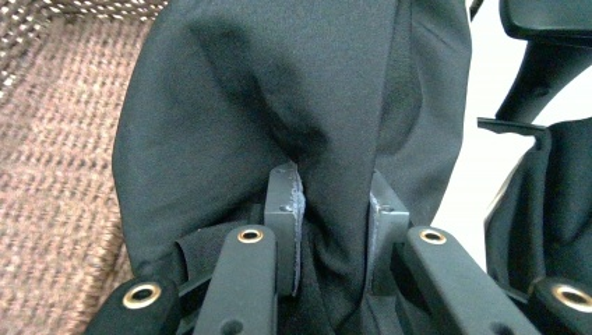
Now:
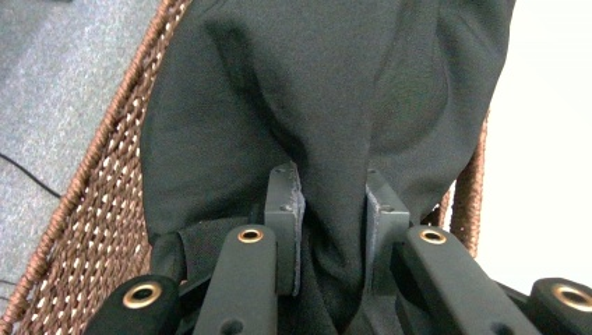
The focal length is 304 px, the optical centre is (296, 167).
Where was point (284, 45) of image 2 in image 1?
moved
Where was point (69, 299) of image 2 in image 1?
out of view
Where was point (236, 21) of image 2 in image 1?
moved
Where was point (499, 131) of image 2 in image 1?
hidden
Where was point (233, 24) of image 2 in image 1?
moved
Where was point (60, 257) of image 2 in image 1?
out of view
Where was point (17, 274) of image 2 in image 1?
out of view
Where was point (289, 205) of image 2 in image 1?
moved
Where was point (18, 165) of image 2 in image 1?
out of view
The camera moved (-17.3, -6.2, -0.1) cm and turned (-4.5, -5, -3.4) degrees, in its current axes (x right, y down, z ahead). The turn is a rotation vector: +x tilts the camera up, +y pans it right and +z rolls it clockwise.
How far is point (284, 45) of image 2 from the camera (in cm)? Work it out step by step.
Same point in image 1: it moved, so can't triangulate
Estimated depth: about 7.8 cm
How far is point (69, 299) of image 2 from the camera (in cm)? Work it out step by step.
Same point in image 1: out of view, so can't triangulate
Estimated depth: about 22.2 cm
